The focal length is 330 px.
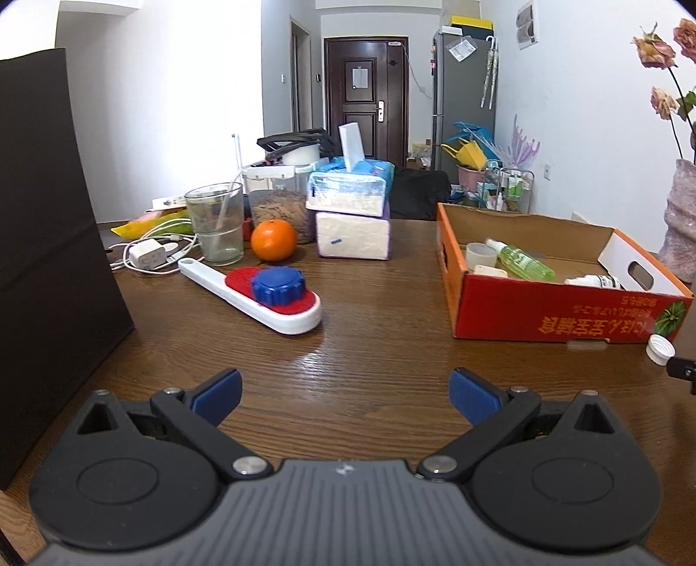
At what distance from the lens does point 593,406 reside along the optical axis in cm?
7.4

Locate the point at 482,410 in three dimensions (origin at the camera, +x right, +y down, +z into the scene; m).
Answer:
(0.049, 0.043, 0.104)

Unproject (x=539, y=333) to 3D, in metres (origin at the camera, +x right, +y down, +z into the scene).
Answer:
(0.190, 0.043, 0.280)

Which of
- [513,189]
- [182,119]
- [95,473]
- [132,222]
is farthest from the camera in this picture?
[182,119]

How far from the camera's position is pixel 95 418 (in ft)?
0.227

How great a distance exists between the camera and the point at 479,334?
293 mm

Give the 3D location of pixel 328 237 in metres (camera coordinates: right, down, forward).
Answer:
(-0.025, -0.072, 0.441)

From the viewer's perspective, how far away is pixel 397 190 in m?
1.690

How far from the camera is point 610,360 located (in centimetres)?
25.2

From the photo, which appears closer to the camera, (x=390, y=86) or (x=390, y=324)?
(x=390, y=324)

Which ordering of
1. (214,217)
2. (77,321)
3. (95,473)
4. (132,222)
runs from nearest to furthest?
(95,473) → (77,321) → (214,217) → (132,222)

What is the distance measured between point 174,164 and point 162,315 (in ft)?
9.674

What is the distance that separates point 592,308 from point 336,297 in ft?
0.914

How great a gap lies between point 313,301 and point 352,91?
15.299ft

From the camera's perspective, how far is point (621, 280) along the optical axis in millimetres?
374

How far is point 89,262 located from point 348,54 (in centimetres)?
479.8

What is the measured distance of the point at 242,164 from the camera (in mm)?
2556

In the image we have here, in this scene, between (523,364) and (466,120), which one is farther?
(466,120)

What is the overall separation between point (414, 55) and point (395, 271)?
460.2cm

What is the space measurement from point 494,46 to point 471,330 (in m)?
3.094

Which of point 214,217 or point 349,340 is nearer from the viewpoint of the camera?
point 349,340

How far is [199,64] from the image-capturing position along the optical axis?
2.094m

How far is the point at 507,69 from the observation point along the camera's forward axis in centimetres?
196.8
